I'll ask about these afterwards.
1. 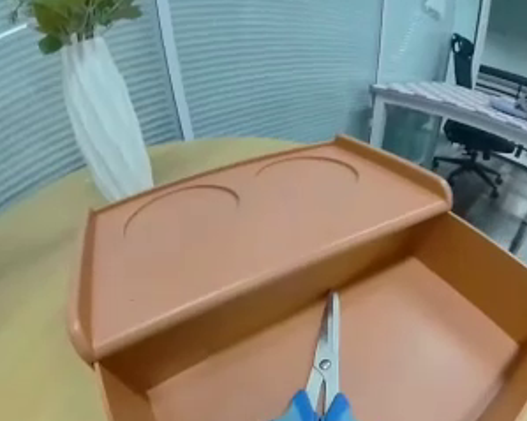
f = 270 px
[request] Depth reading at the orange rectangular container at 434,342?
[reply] 13.9 cm
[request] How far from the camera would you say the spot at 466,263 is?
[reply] 16.3 cm
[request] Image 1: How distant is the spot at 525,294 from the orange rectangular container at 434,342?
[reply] 7.2 cm
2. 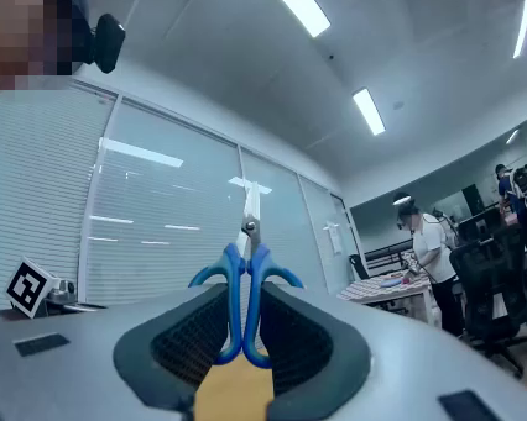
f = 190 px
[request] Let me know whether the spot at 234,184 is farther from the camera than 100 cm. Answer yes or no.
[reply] yes
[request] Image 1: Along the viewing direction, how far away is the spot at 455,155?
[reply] 213.3 cm
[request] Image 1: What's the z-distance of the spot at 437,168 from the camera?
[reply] 219.7 cm
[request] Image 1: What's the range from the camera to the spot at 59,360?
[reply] 17.3 cm
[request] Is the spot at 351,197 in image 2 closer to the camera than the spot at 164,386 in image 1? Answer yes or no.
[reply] no
